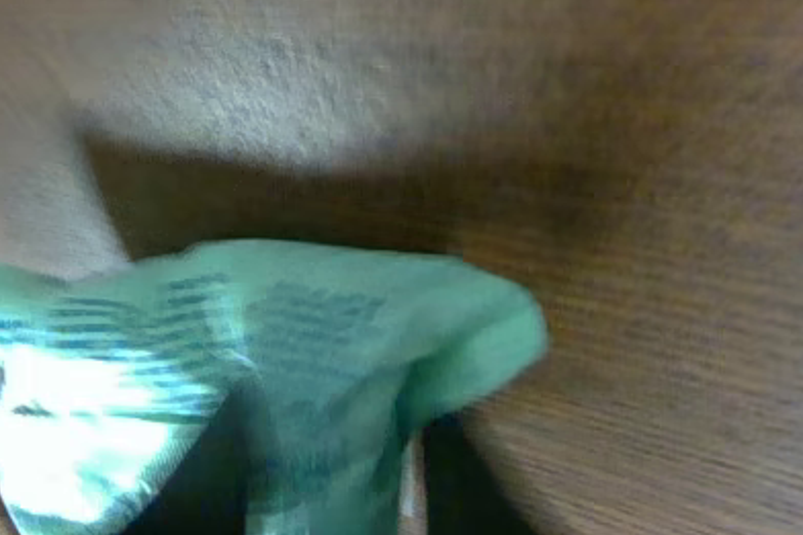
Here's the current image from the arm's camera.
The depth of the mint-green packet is 79 millimeters.
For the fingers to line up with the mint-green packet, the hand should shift 5 millimeters to the right.
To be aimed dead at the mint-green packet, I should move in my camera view up.
